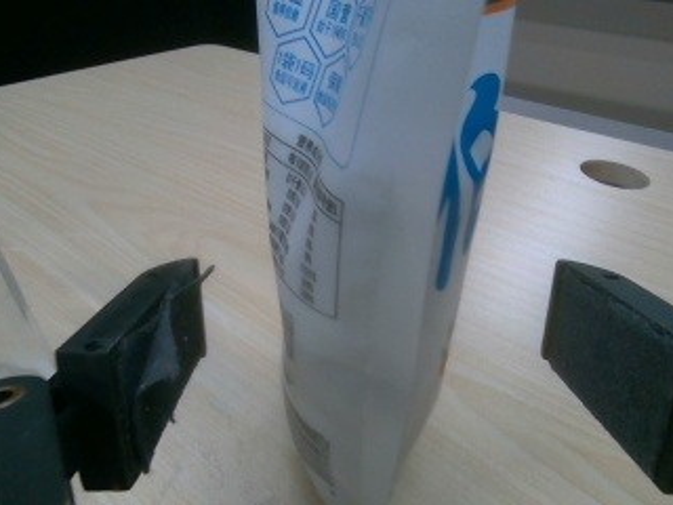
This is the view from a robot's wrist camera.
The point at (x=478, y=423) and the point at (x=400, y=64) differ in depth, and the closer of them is the point at (x=400, y=64).
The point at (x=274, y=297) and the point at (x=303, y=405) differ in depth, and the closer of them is the point at (x=303, y=405).
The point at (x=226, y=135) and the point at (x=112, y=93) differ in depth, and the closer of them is the point at (x=226, y=135).
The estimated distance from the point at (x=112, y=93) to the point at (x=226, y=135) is 0.17 meters.
